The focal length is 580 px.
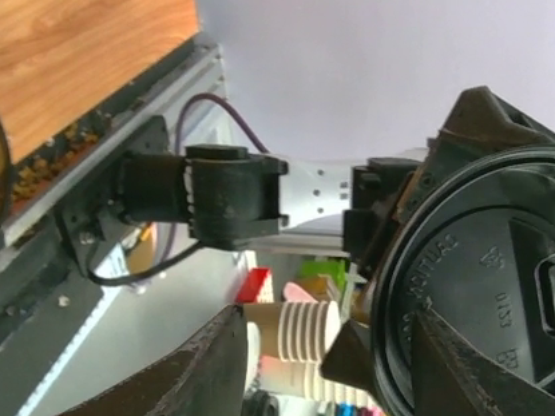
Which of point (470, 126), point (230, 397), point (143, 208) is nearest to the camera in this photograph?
point (230, 397)

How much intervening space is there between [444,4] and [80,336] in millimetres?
546

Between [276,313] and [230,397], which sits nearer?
[230,397]

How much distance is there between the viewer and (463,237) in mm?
155

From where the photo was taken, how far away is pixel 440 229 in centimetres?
15.5

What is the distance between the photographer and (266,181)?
0.493 meters

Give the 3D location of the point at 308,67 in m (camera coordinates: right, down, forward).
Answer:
(0.043, -0.185, 0.781)

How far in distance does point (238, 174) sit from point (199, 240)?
0.231ft

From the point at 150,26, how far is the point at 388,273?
0.525 meters

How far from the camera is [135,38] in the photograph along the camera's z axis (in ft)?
1.904

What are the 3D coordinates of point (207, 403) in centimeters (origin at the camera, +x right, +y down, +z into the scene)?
(-1.1, 3.2, 9.5)

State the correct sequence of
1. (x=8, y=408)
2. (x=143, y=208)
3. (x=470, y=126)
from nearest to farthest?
(x=470, y=126)
(x=8, y=408)
(x=143, y=208)

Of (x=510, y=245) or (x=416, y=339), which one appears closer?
(x=416, y=339)

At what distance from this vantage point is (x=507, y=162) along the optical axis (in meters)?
0.146

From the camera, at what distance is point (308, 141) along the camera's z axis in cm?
83.5

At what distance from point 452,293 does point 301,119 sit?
2.237 feet

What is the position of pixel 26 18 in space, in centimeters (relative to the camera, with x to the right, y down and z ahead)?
(-17.3, -13.1, 42.8)

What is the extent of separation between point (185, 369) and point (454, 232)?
8.9 cm

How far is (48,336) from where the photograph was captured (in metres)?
0.454

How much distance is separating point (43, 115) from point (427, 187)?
1.077 feet

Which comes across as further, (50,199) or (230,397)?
(50,199)

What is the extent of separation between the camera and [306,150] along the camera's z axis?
2.768 feet

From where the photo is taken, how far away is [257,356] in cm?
81.2
